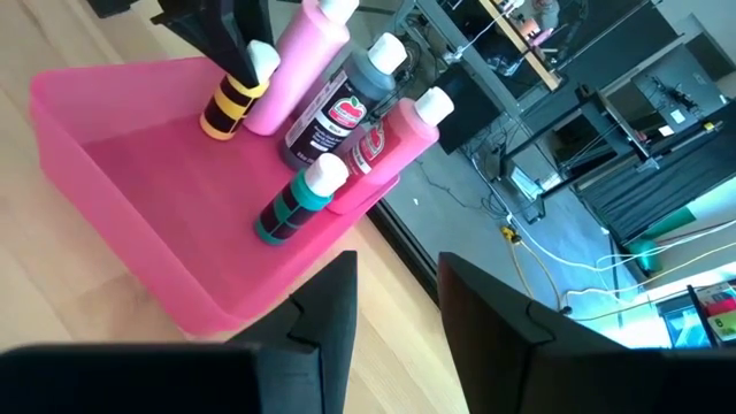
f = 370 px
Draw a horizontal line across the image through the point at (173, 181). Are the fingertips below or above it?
In the image, the fingertips are below the point at (173, 181).
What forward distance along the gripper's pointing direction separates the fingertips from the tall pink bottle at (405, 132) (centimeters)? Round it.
Around 23 centimeters forward.
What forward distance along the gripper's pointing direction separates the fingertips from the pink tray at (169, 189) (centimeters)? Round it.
Around 19 centimeters forward.
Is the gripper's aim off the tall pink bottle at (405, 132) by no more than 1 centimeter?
no
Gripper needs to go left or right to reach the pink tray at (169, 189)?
Going by the photo, left.
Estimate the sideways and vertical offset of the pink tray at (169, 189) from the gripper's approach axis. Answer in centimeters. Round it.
Move the gripper 17 centimeters left and 4 centimeters down.
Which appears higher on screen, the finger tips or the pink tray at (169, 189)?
The pink tray at (169, 189) is higher in the frame.
